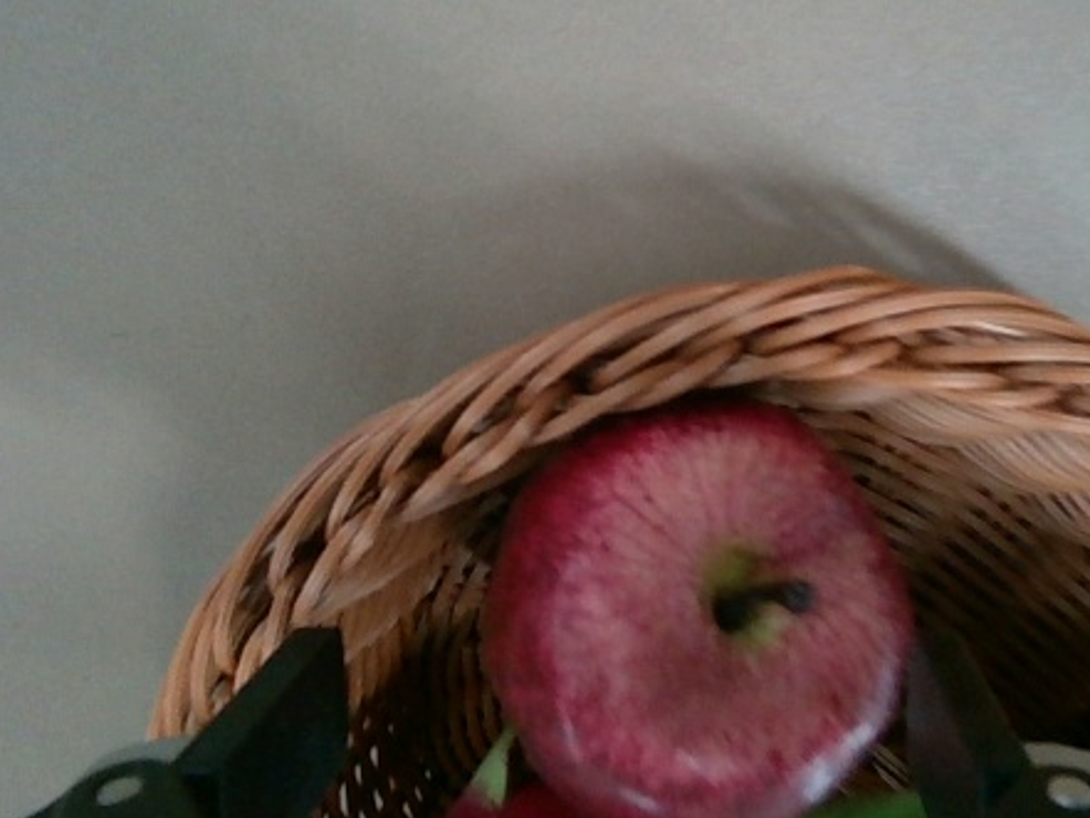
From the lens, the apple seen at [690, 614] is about 14.8 cm away.
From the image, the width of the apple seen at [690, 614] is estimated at 6.8 cm.
